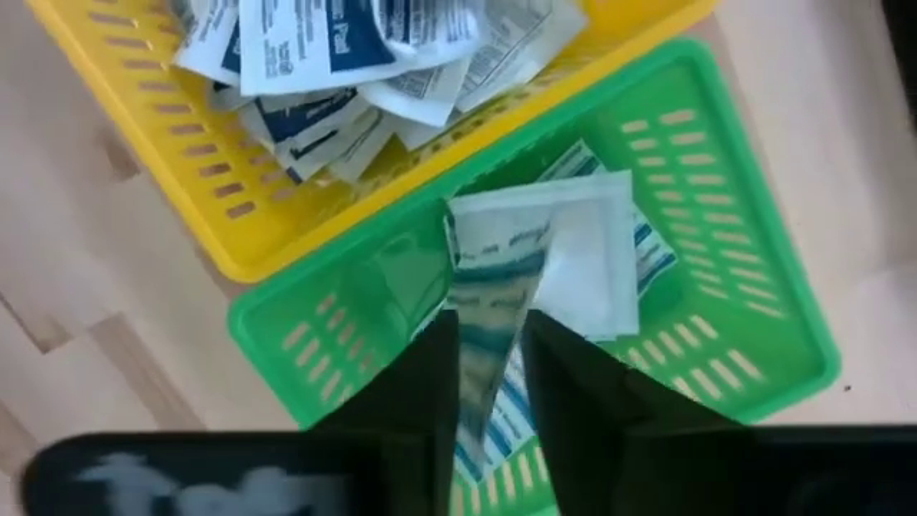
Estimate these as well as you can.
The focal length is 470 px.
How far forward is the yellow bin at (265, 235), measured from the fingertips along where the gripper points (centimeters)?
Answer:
4.1 cm
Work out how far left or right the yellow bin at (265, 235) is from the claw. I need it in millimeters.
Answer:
69 mm left
